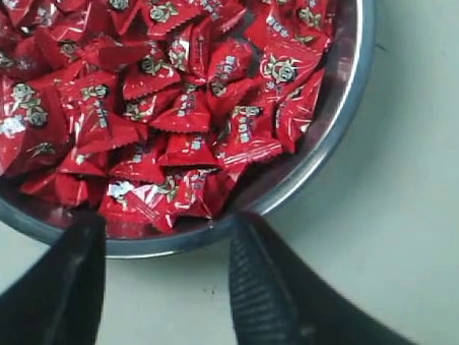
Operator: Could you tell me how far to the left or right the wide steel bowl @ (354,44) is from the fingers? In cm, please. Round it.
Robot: Should be 9 cm right.
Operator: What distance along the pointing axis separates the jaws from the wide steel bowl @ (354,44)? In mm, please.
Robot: About 134 mm along the axis.
